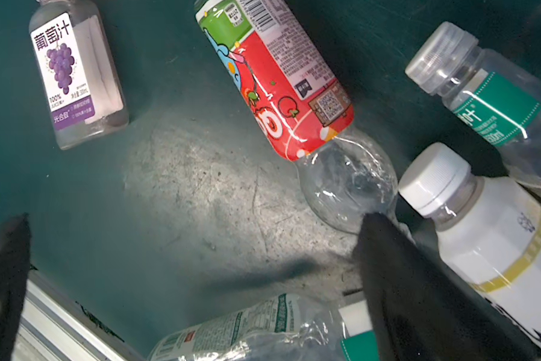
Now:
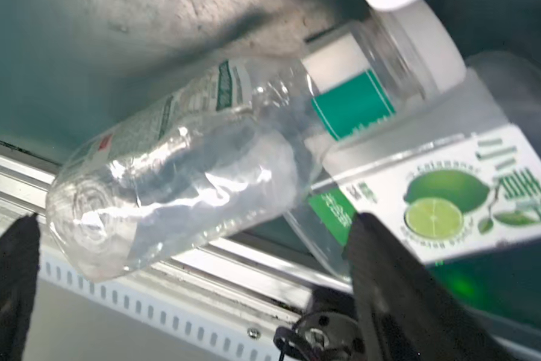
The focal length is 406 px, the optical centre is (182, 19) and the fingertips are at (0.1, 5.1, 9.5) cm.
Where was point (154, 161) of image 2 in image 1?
[227, 360]
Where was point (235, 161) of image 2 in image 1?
out of view
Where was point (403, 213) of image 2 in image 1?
out of view
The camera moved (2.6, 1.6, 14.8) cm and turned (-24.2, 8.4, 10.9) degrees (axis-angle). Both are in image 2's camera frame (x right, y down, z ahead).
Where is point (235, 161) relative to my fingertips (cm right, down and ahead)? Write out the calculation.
In image 1: out of view, so can't triangulate
Depth: about 18.0 cm
Right of the camera: about 2.4 cm
Down from the camera: about 5.9 cm
Offset = (right, down, depth) - fingertips = (2.4, 5.9, 18.0) - (0.1, 5.1, 9.5) = (2.3, 0.8, 8.5) cm
Between the fingers? no
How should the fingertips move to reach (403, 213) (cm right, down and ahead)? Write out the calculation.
In image 1: out of view, so can't triangulate
Depth: about 18.9 cm
Right of the camera: about 10.3 cm
Down from the camera: about 8.5 cm
Offset = (right, down, depth) - fingertips = (10.3, 8.5, 18.9) - (0.1, 5.1, 9.5) = (10.2, 3.4, 9.4) cm
Between the fingers? no
